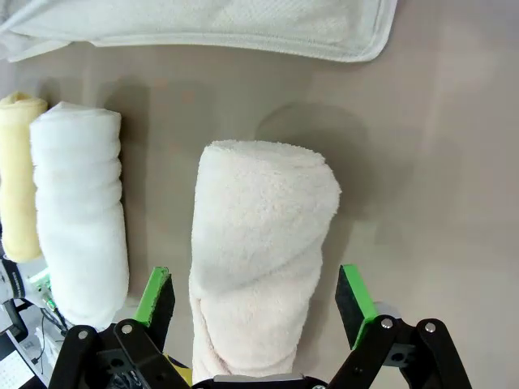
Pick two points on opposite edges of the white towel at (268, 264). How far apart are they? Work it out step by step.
Actual size ≈ 6.7 cm
Edges: (192, 258), (320, 269)
Size in pixels = √((320 - 192)² + (269 - 258)²) = 128 px
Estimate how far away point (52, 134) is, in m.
0.178
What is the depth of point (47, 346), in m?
0.805
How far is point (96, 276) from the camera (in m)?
0.225
